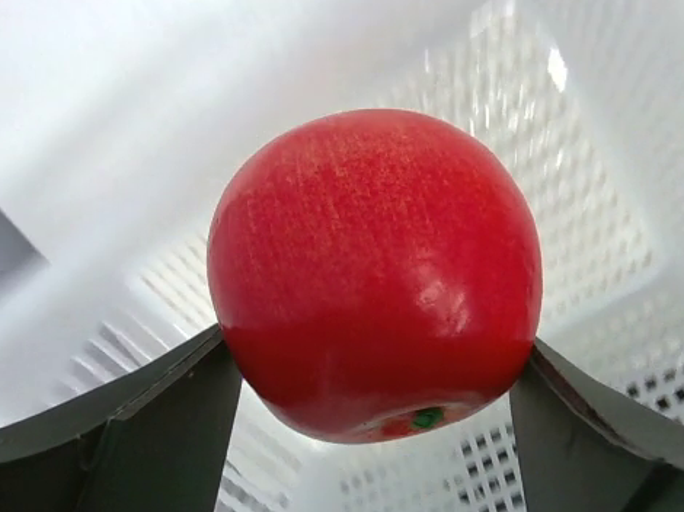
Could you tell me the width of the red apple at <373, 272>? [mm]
My estimate is 69 mm.

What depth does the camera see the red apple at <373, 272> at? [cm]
Close to 10.0 cm.

